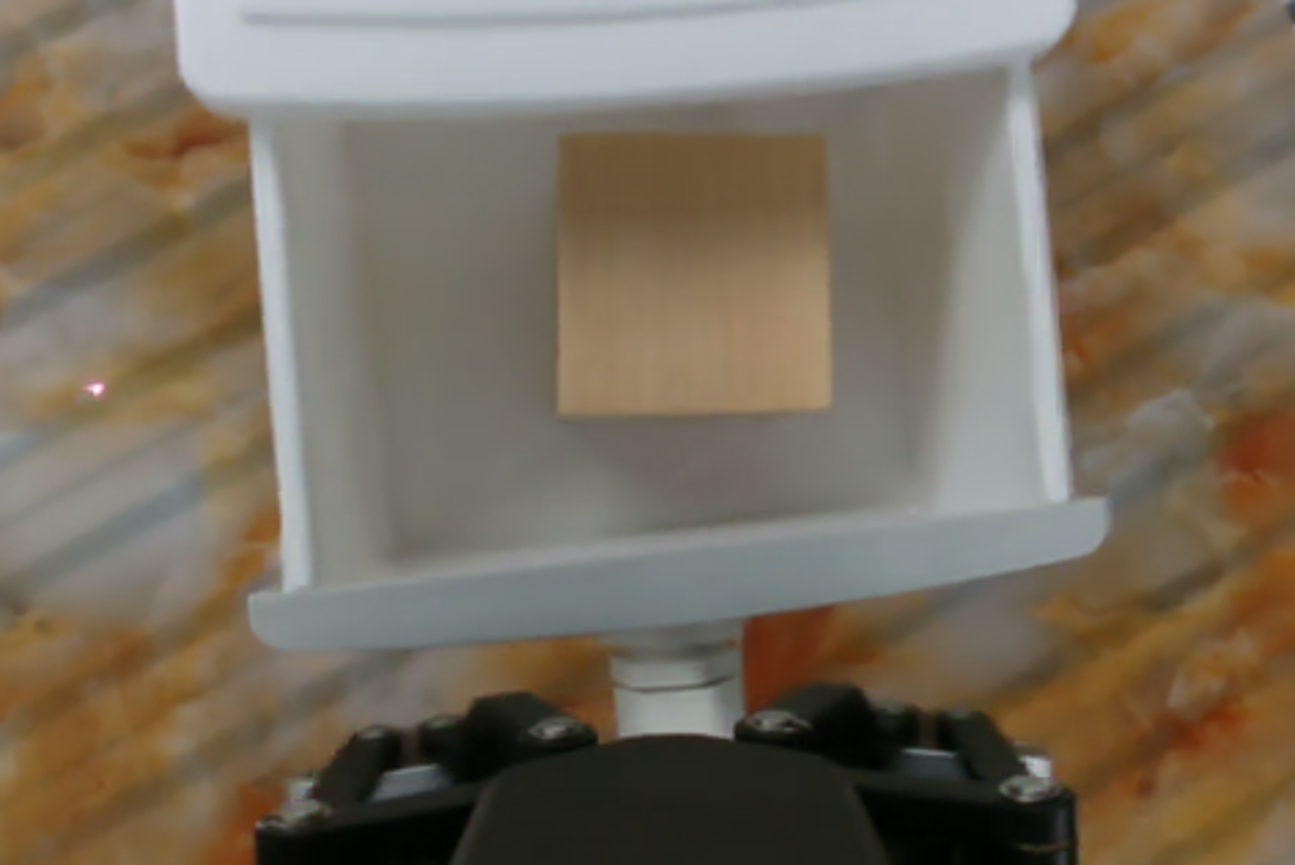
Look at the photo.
Measured across, the wooden block at (692, 237) comes to 59 mm.
The range from the camera to the wooden block at (692, 237) is 271 mm.
